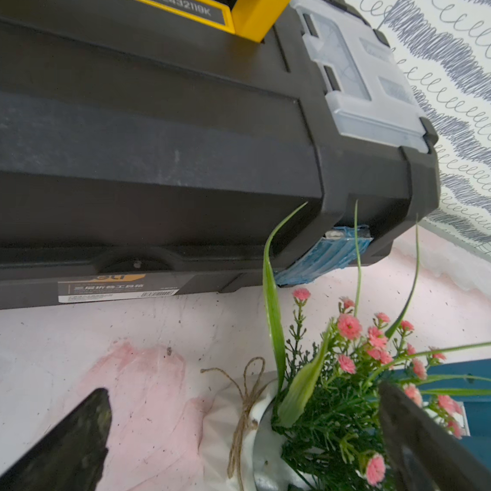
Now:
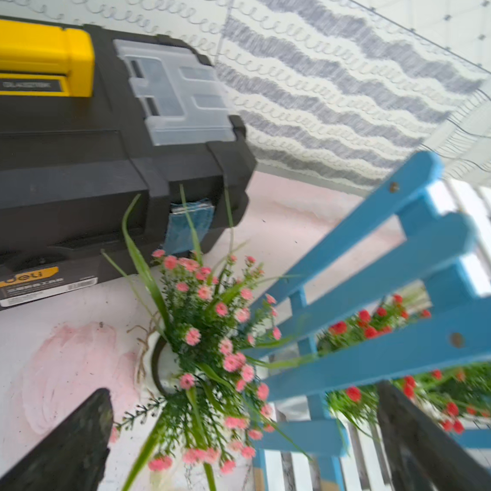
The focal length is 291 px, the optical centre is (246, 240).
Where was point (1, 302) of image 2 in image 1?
[60, 298]
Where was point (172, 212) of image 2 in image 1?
[325, 236]
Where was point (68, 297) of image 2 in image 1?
[136, 304]
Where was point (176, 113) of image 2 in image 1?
[362, 96]
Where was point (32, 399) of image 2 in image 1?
hidden
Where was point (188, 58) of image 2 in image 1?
[366, 30]
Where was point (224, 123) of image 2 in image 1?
[416, 126]
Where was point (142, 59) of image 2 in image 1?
[316, 15]
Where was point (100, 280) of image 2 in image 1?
[179, 292]
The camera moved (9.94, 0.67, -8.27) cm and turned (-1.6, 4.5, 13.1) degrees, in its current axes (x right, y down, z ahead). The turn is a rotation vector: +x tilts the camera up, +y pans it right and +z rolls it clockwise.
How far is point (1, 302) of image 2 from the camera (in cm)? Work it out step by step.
Match in image 1: (60, 298)
Lens distortion: small
With the camera's turn undone = (60, 298) rotated by (1.6, -4.5, -13.1) degrees = (46, 338)
Disparity in x = 46 - 1 = 45 px
Pixels from centre = 46 - 246 = -200 px
Depth = (focal length * move right - pixels from centre * move ahead) / disparity = (291 * 9.94 - (-200) * (-8.27)) / 45 = (2892.54 - 1654) / 45 = 1238.54 / 45 = 27.5 cm
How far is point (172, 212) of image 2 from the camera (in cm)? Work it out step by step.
Match in image 1: (325, 236)
Lens distortion: small
With the camera's turn undone = (325, 236) rotated by (1.6, -4.5, -13.1) degrees = (297, 213)
Disparity in x = 297 - 172 = 125 px
Pixels from centre = 297 - 246 = 51 px
Depth = (focal length * move right - pixels from centre * move ahead) / disparity = (291 * 9.94 - 51 * (-8.27)) / 125 = (2892.54 - (-421.77)) / 125 = 3314.31 / 125 = 26.5 cm
